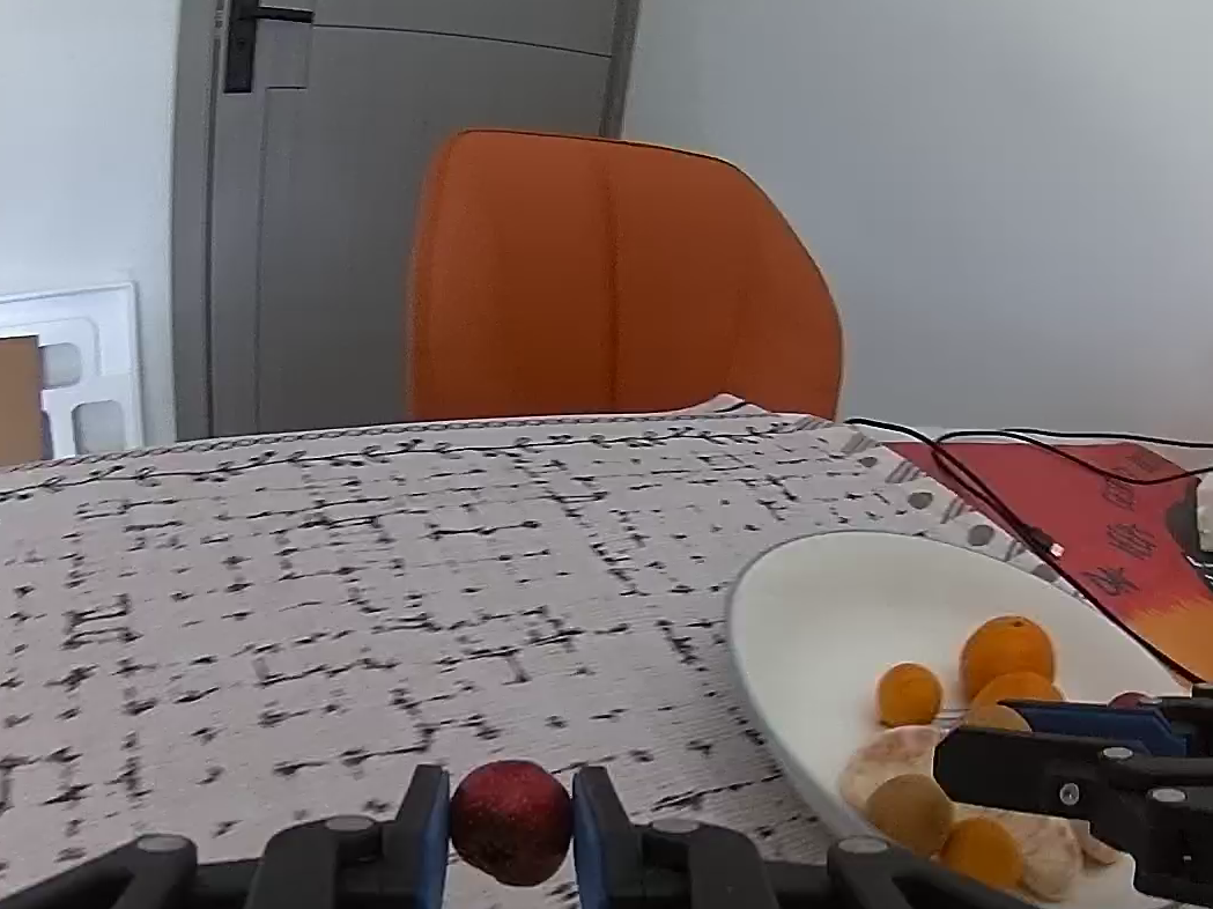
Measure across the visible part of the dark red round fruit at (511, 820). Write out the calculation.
Physical size ≈ 2.1 cm
Endpoints: (511, 760), (511, 886)
Size in the image = 886 - 760 = 126 px
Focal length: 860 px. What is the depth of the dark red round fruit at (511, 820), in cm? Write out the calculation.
Depth = focal length · physical size / size in the image = 860 · 2.1 / 126 = 14.3 cm
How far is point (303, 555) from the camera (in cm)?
34.2
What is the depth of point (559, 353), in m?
0.741
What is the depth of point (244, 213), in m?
1.415
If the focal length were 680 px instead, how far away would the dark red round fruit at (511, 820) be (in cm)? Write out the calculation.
Depth = focal length · physical size / size in the image = 680 · 2.1 / 126 = 11.3 cm
